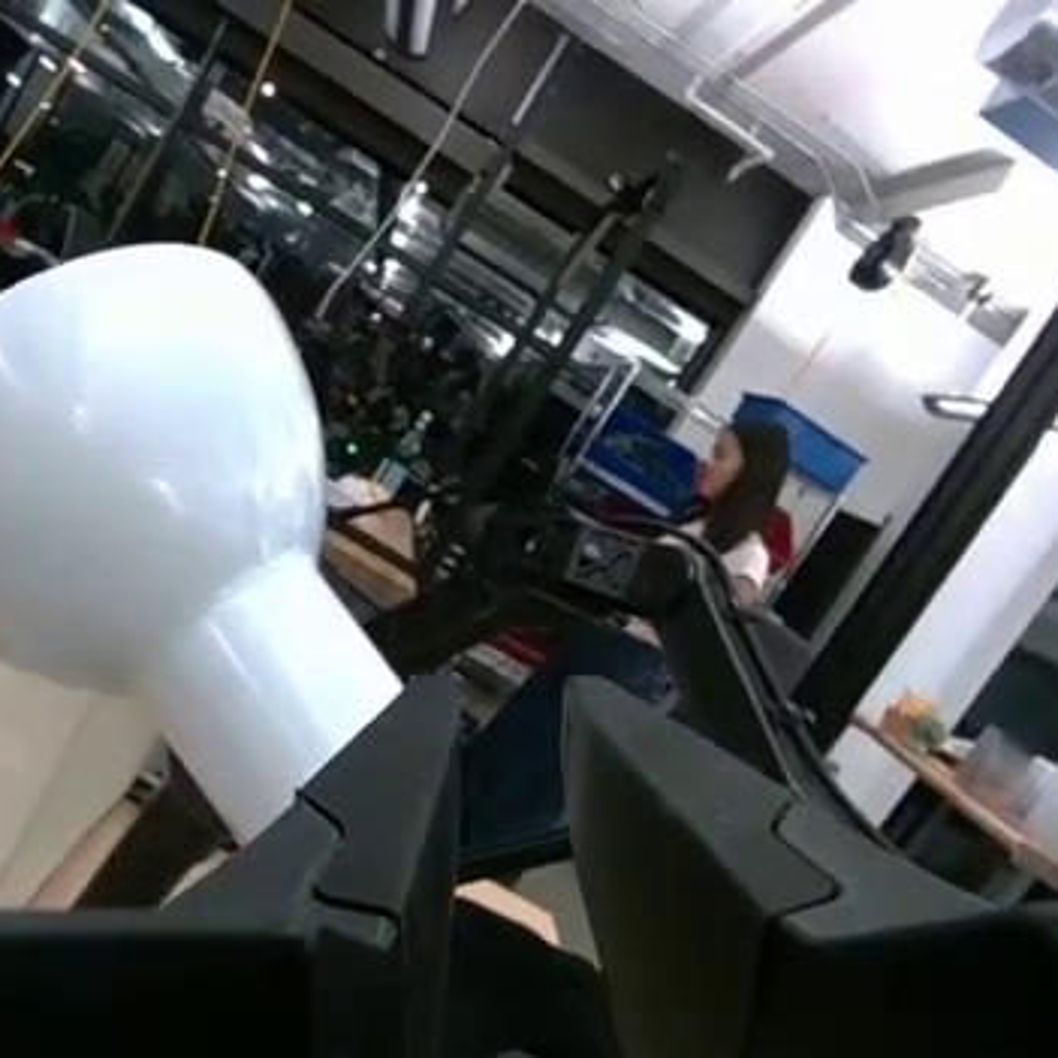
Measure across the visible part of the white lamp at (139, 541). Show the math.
True span ≈ 10.2 cm
Endpoints: (18, 664), (303, 378)
Apparent span = √((303 - 18)² + (664 - 378)²) = 404 px
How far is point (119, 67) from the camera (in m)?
4.69
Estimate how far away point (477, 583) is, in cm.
59.5
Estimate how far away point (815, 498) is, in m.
5.17
